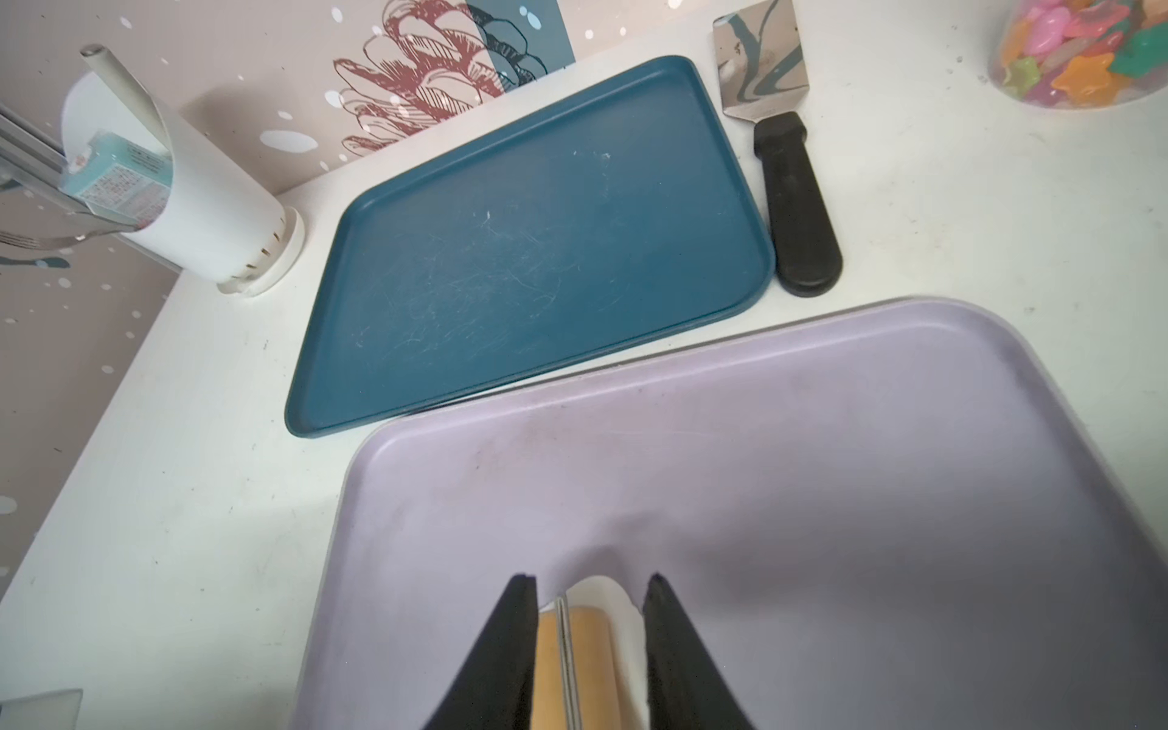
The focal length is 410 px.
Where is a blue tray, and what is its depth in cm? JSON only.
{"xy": [573, 239], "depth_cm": 31.4}
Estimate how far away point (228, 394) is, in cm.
39.1
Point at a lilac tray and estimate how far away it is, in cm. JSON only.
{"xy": [849, 472], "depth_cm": 19.0}
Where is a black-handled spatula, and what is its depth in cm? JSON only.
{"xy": [756, 36], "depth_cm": 34.6}
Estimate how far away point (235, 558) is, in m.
0.296
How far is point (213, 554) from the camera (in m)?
0.307
